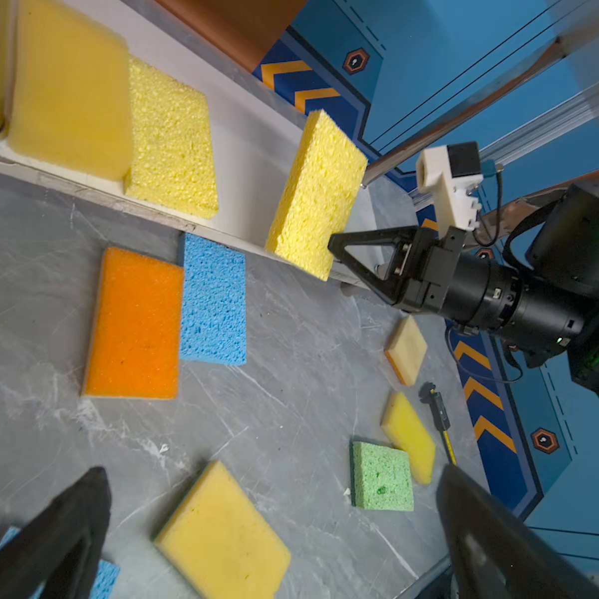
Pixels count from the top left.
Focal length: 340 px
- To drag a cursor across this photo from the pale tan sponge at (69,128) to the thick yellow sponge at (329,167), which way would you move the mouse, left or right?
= right
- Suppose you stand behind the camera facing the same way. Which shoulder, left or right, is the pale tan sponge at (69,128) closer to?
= left
